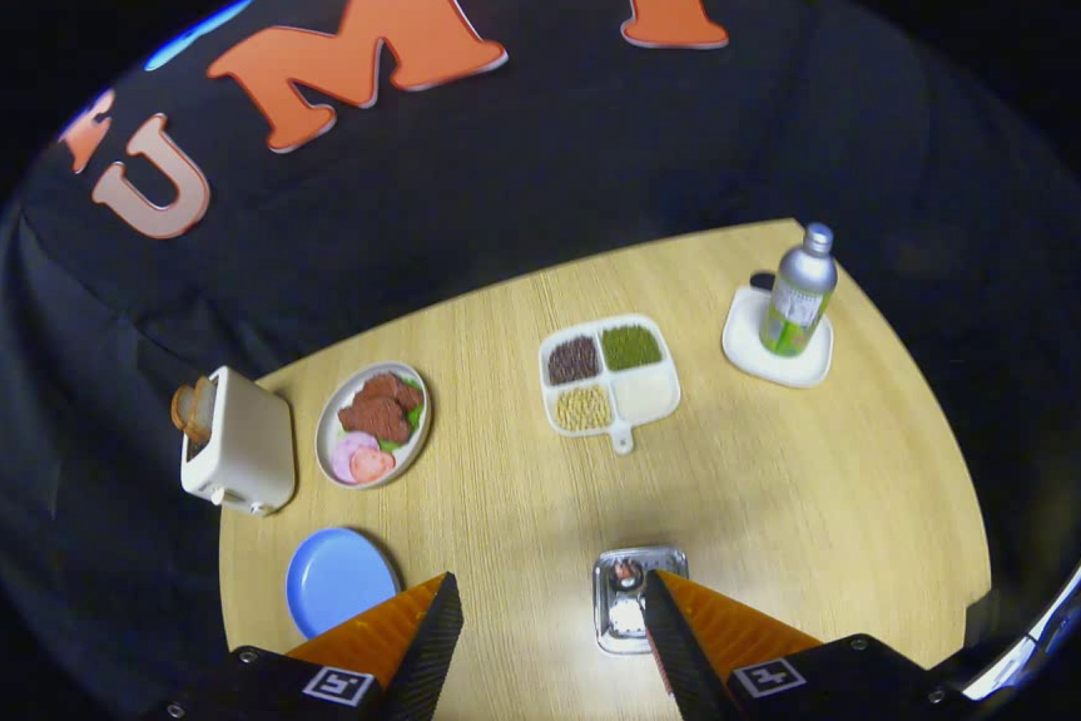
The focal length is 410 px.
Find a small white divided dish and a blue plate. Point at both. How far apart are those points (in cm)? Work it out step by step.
Small white divided dish: at (635, 383), depth ≈ 44.4 cm
Blue plate: at (341, 573), depth ≈ 42.5 cm
Difference across the image ≈ 43.8 cm
Depth difference = 44.4 - 42.5 = 1.9 cm
Straight-line distance = sqrt(difference across the image^2 + depth difference^2) = sqrt(43.8^2 + 1.9^2) = 43.8 cm
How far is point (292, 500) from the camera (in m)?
0.51
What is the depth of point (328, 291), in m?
0.61
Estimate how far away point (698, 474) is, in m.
0.38
